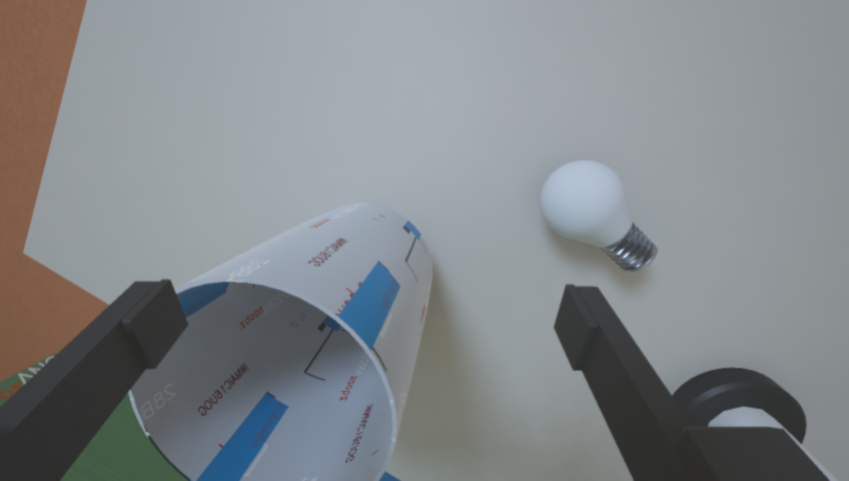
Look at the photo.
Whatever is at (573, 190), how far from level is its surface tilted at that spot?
35 deg

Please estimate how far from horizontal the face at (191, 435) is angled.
90 deg

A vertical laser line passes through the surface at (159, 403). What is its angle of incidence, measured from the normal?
90 deg

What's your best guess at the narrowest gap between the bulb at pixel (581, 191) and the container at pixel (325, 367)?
8cm

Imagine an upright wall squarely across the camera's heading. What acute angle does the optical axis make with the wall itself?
18 deg

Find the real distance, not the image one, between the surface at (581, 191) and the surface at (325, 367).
20cm

